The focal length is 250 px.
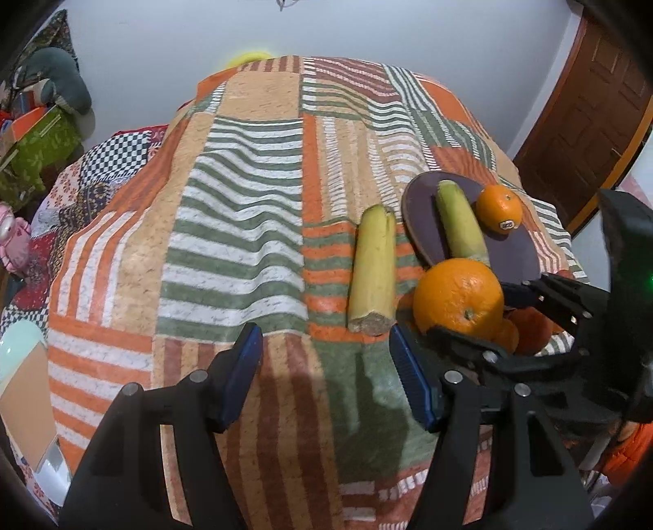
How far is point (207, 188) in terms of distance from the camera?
19.6 centimetres

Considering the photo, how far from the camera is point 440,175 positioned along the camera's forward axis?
0.940 ft

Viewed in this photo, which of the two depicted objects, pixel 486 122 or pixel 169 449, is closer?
pixel 169 449

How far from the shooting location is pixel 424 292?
0.528ft

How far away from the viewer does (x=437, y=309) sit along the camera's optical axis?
0.152 m

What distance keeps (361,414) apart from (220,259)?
145mm

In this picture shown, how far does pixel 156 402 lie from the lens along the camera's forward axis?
0.061 meters

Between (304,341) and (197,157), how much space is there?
0.198 metres

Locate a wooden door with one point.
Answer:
(579, 122)

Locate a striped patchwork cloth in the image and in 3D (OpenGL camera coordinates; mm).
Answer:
(245, 204), at (-79, 56, -227)

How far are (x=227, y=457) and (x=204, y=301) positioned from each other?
0.106m

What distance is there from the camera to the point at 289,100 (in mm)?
312

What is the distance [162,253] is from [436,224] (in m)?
0.249

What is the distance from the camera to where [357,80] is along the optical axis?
392 mm

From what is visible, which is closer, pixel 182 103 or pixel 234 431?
pixel 234 431

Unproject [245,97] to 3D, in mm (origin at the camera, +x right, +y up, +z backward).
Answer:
(-122, 246, -299)

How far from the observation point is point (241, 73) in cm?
30.6

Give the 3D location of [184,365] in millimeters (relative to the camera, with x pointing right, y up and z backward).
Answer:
(-95, -68, -136)

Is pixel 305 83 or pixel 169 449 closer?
pixel 169 449
